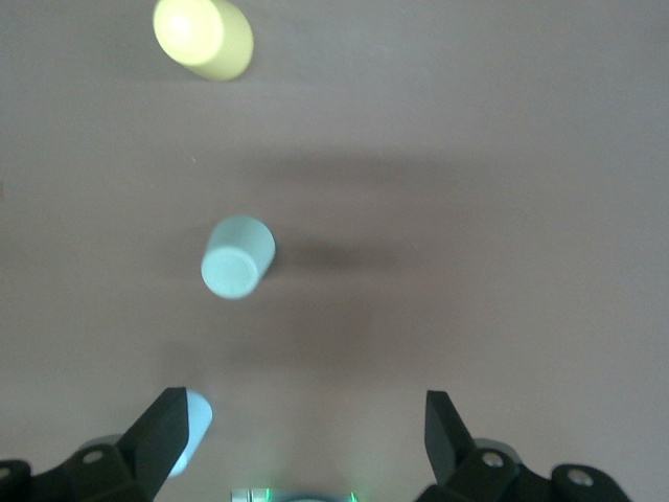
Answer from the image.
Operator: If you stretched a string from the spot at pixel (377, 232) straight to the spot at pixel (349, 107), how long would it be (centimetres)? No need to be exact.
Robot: I'd say 14 cm.
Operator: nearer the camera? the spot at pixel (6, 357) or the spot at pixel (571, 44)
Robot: Pretty sure it's the spot at pixel (571, 44).
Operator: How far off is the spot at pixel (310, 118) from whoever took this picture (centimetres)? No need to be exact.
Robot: Roughly 43 cm.
